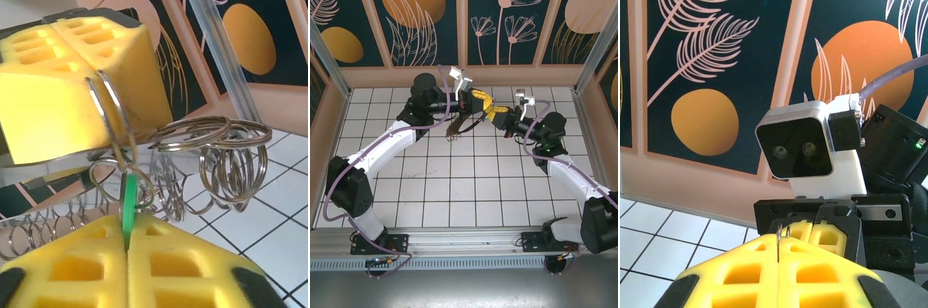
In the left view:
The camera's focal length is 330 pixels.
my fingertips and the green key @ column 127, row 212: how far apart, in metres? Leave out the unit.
0.014
